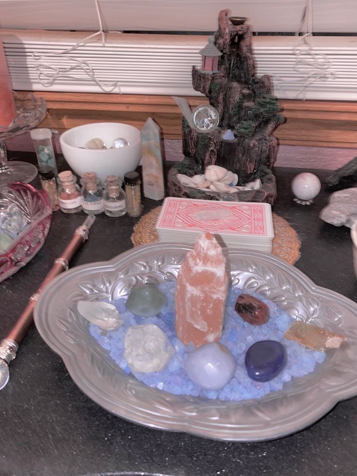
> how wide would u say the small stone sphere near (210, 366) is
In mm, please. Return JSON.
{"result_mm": 32}
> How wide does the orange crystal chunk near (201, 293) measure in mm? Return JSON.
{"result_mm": 33}
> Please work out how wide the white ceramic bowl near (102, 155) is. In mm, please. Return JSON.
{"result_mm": 76}
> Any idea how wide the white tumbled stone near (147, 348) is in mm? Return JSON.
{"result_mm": 31}
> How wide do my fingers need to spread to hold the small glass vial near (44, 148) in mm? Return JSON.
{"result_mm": 18}
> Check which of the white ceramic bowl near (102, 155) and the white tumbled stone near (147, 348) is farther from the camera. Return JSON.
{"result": "white ceramic bowl"}
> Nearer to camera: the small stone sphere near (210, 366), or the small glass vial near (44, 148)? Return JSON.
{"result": "small stone sphere"}
